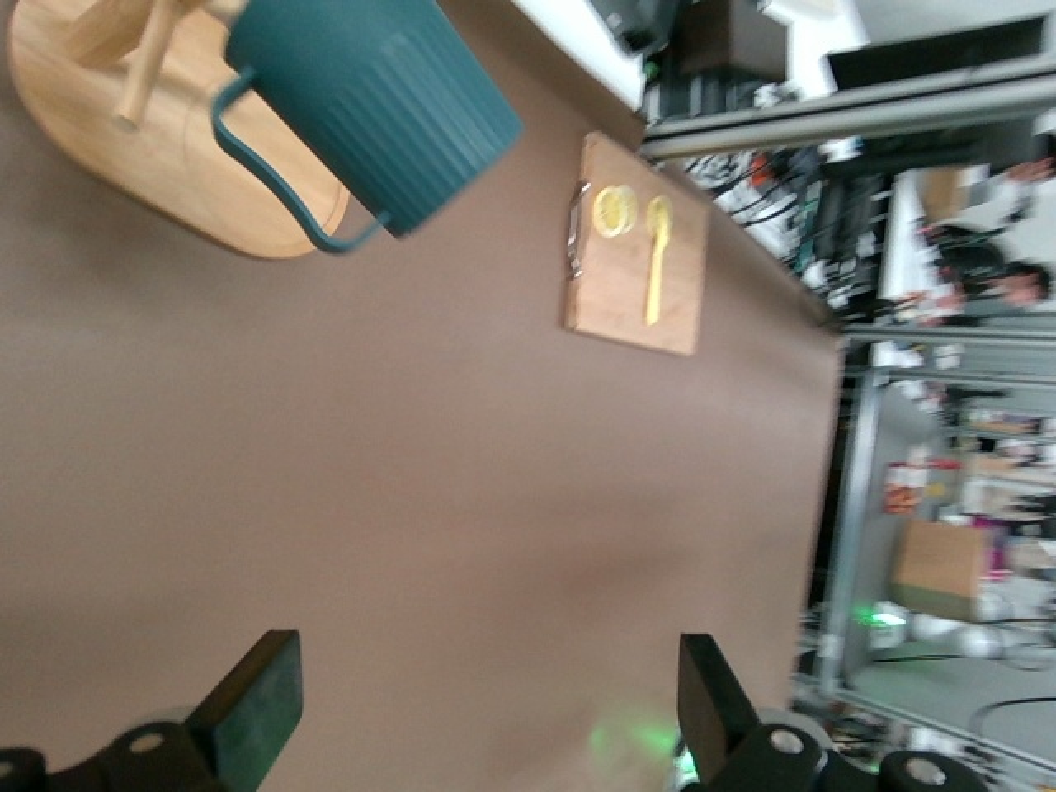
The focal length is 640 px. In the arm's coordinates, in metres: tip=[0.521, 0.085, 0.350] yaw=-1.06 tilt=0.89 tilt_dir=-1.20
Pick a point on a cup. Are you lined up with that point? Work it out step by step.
Cup: at (372, 81)
Where the gripper would land, going straight down: (61, 440)
Gap right in the image ≈ 0.056 m
Gap up in the image ≈ 0.166 m
Image right, in the arm's axes = (cos(yaw), sin(yaw)) = (cos(-1.06), sin(-1.06)) = (0.489, -0.872)
Image up, in the arm's axes = (-sin(yaw), cos(yaw)) = (0.872, 0.489)
Move = gap right × image right + gap up × image up = 0.056 × (0.489, -0.872) + 0.166 × (0.872, 0.489) = (0.172, 0.032) m
Target = tip + move = (0.521, 0.085) + (0.172, 0.032) = (0.693, 0.117) m
Distance to move = √(0.172² + 0.032²) = 0.175 m
Lined up (within 0.02 m)? 0.175 ≥ 0.02, so no
